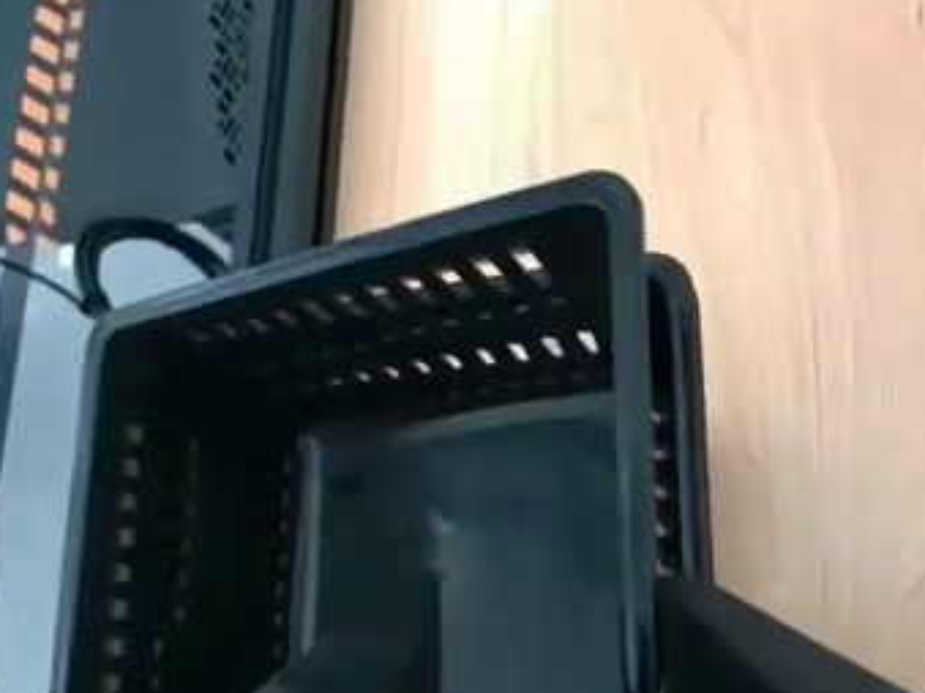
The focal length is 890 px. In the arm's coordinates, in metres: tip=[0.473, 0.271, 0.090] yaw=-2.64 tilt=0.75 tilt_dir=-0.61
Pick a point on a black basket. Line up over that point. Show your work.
Black basket: pixel (467, 312)
Where the gripper would land: (674, 673)
Error right in the picture ≈ -0.023 m
Error up in the picture ≈ 0.062 m
Picture right, in the arm's axes = (cos(yaw), sin(yaw)) = (cos(-2.64), sin(-2.64)) = (-0.877, -0.481)
Picture up, in the arm's axes = (-sin(yaw), cos(yaw)) = (0.481, -0.877)
Move = error right × picture right + error up × picture up = -0.023 × (-0.877, -0.481) + 0.062 × (0.481, -0.877) = (0.050, -0.043) m
Target = tip + move = (0.473, 0.271) + (0.050, -0.043) = (0.523, 0.228) m
Distance to move = √(0.050² + (-0.043)²) = 0.066 m
Lined up before the move (within 0.02 m)? 0.066 ≥ 0.02, so no
